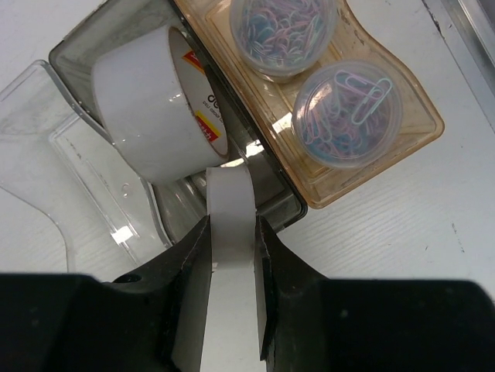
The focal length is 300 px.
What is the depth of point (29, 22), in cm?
23.8
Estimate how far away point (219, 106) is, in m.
0.228
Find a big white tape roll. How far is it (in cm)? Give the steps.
Pixel: (157, 105)
Opposite edges: (130, 42), (186, 175)
Span in the image = √((186 − 130)² + (175 − 42)²) = 144 px
Physical span ≈ 7.6 cm
Distance = focal length × physical span ÷ span in the image = 300 × 7.6 ÷ 144 = 15.8 cm
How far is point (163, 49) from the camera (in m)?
0.146
